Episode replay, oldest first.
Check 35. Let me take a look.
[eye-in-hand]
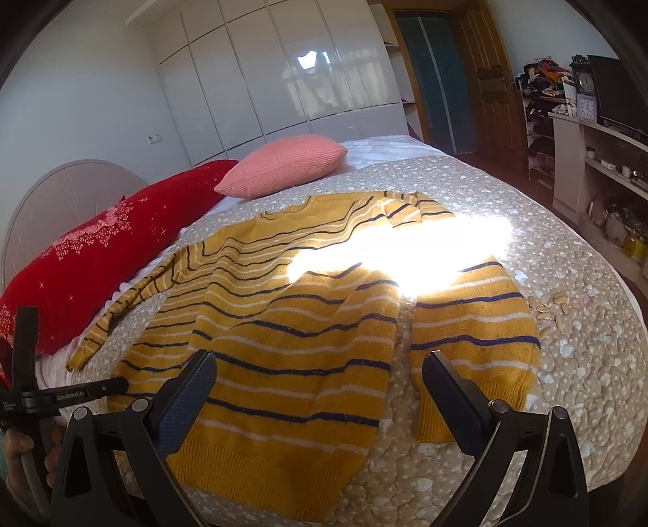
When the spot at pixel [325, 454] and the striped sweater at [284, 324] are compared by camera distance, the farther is the striped sweater at [284, 324].
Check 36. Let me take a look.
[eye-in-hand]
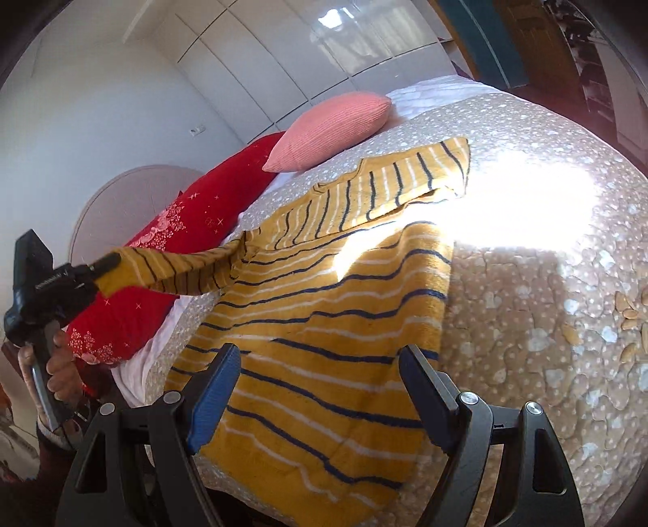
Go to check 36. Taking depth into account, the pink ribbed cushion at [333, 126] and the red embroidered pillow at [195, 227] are 475 millimeters apart.
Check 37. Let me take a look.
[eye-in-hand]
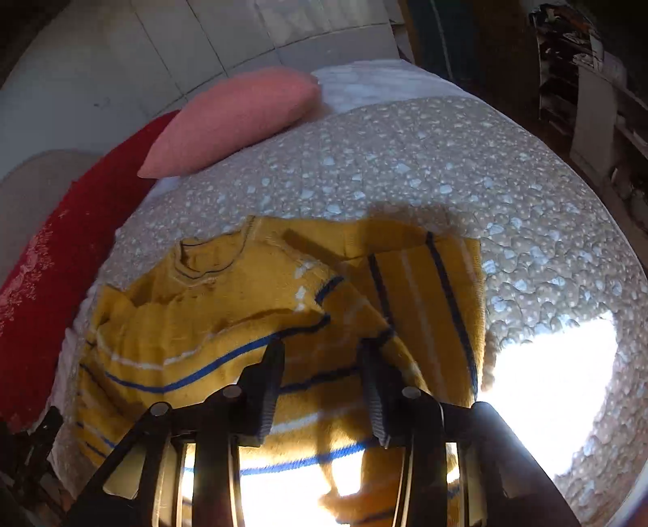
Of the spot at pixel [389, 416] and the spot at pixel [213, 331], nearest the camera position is the spot at pixel [389, 416].
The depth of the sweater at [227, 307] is 168 millimeters.
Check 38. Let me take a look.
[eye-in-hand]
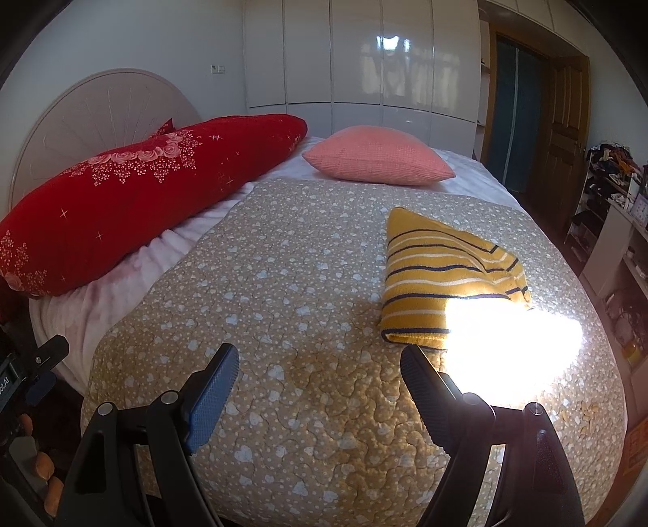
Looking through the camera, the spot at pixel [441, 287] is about 262 millimeters away.
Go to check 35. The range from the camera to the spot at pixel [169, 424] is 62 millimeters.
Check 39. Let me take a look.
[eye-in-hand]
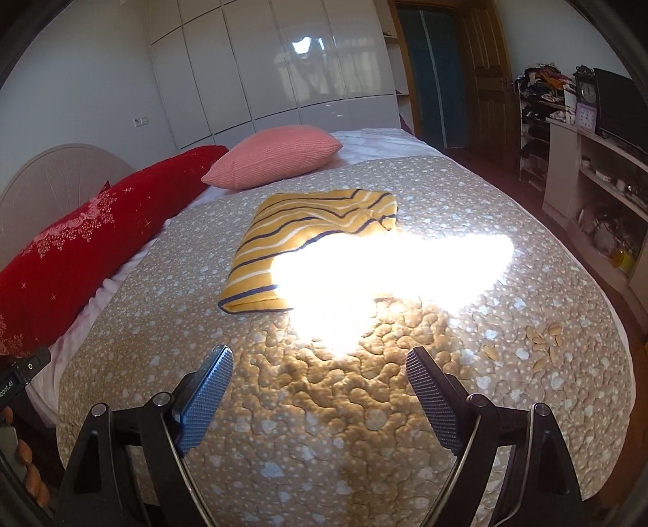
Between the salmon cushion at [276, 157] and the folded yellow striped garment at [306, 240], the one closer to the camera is the folded yellow striped garment.
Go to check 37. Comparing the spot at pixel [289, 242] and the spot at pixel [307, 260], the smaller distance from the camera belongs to the spot at pixel [307, 260].
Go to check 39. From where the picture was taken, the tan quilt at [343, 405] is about 178 millimeters away.
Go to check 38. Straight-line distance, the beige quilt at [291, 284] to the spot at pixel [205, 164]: 381 millimeters.
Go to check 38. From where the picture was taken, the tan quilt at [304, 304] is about 325 millimeters away.
